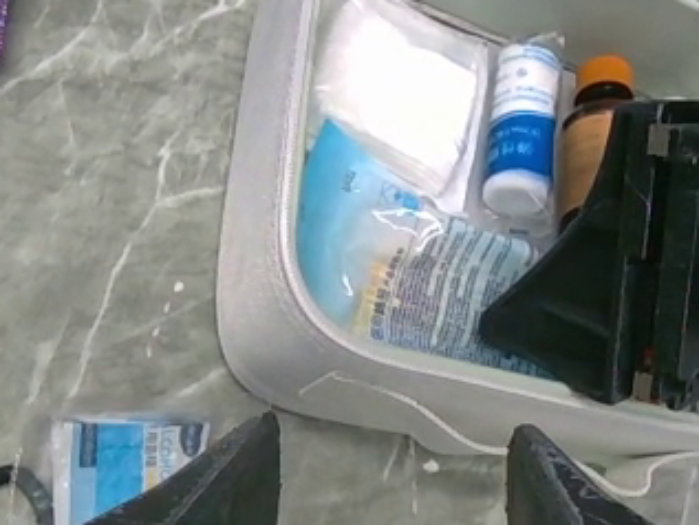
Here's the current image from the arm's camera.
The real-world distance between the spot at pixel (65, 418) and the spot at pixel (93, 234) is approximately 0.072 meters.
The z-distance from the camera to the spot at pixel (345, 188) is 0.366 meters.
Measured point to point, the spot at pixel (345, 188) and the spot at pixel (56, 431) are 0.149 meters apart.
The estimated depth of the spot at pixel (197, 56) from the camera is 0.388 meters.
